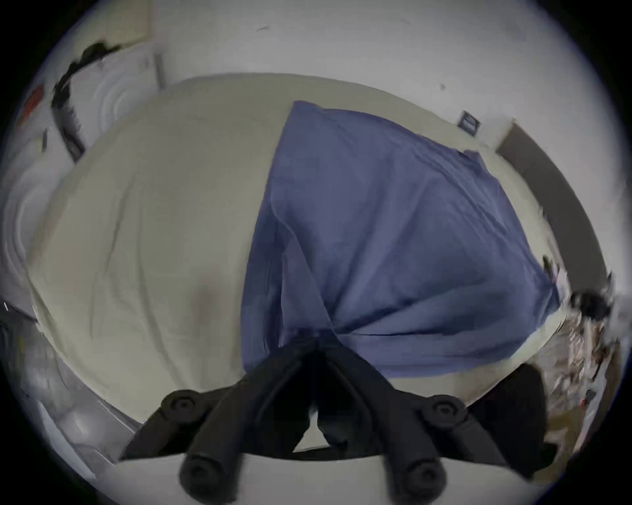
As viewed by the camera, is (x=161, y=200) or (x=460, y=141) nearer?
(x=161, y=200)

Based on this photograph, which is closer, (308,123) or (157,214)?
(157,214)

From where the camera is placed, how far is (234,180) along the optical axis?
0.190 meters

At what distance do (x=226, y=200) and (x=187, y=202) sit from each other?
4.8 cm

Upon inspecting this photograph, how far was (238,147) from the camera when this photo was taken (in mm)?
221

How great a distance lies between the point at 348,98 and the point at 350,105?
90 millimetres

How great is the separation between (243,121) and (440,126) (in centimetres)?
72.7

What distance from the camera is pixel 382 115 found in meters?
0.385

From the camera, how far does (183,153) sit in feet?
0.672

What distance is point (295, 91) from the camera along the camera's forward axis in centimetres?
39.6

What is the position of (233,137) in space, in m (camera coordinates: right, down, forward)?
(-0.126, -0.177, 0.232)

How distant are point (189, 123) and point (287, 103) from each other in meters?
0.218

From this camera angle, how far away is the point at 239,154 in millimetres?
214

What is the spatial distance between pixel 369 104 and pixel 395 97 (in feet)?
1.399

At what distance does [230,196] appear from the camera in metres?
0.179

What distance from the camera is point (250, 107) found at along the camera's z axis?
30.1 cm

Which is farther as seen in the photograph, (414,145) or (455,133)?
(455,133)

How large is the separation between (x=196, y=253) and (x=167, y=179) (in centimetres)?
13.3

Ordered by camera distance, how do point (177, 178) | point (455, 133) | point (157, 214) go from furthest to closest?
1. point (455, 133)
2. point (177, 178)
3. point (157, 214)

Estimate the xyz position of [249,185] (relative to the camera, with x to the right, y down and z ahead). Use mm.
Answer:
(-74, -75, 189)

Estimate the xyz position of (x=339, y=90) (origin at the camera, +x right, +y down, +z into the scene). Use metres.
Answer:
(0.081, -0.568, 0.481)

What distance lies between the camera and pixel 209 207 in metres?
0.168

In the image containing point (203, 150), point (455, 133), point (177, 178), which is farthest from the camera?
point (455, 133)
